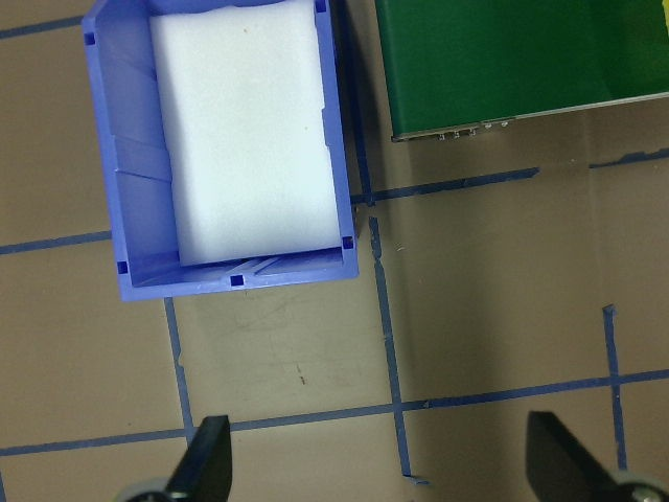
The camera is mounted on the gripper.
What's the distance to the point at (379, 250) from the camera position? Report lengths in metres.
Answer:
0.537
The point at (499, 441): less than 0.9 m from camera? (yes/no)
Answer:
Yes.
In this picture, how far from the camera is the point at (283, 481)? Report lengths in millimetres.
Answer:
565
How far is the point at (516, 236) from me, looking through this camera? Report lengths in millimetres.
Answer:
527
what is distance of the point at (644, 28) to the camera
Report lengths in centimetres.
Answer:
44.0
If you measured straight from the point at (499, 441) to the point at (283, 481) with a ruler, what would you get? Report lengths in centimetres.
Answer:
25.2
